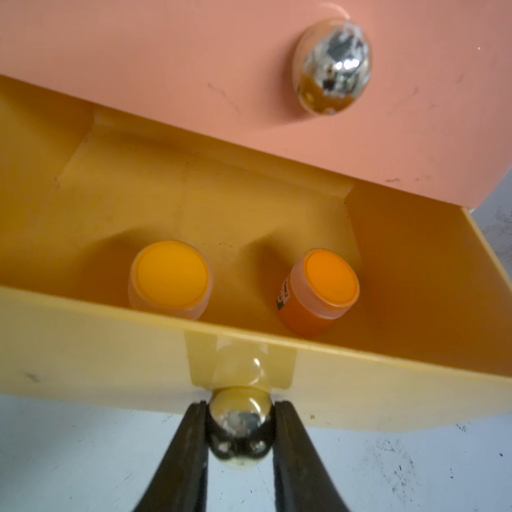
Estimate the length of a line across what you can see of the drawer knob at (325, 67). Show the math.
Real span: about 2.1 cm
Edge pixels: (292, 67), (370, 67)
Apparent span = 370 - 292 = 78 px
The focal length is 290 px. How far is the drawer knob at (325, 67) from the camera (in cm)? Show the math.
Distance from the camera = focal length * real span / apparent span = 290 * 2.1 / 78 = 7.8 cm
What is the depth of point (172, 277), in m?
0.12
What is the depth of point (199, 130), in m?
0.10
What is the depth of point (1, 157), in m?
0.11
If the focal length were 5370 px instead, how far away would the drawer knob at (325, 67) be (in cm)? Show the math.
Distance from the camera = focal length * real span / apparent span = 5370 * 2.1 / 78 = 144.6 cm
